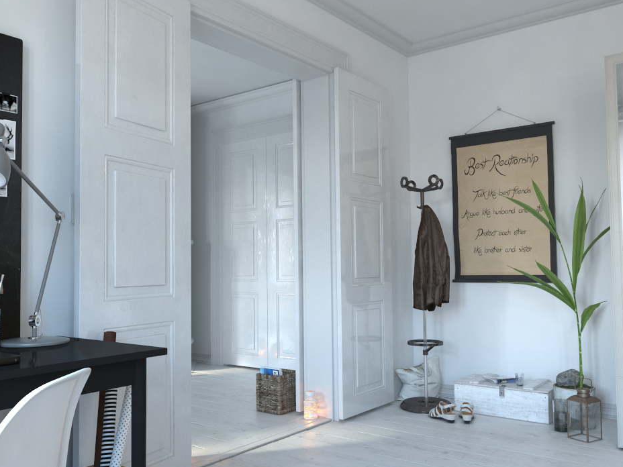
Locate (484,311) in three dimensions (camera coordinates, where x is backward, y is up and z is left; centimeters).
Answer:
(-448, -59, -130)

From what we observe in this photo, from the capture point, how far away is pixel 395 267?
466 cm

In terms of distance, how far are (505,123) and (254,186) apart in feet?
8.50

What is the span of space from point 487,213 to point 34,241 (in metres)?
3.21

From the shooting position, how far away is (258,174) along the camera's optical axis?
19.7 feet

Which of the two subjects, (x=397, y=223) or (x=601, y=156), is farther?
(x=397, y=223)

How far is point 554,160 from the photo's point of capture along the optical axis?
422 cm

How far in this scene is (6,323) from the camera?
2.21 meters

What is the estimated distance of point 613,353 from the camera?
155 inches

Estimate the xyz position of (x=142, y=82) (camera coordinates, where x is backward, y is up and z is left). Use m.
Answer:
(-2.67, 0.68, 0.76)

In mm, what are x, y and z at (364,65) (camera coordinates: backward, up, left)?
(-4424, 1245, -395)

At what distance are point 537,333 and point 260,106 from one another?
11.4 ft

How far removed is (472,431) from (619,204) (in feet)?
5.20

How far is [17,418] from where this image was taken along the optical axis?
96 centimetres

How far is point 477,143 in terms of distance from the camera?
14.8 feet

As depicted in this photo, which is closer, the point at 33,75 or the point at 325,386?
the point at 33,75

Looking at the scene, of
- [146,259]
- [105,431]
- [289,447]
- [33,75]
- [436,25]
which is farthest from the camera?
[436,25]

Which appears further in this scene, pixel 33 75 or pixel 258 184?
pixel 258 184

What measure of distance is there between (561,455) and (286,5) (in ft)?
9.98

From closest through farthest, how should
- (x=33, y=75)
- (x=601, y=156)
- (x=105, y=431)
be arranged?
(x=105, y=431)
(x=33, y=75)
(x=601, y=156)

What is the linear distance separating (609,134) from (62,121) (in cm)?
283

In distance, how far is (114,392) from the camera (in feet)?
7.35

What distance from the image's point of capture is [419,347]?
479 cm
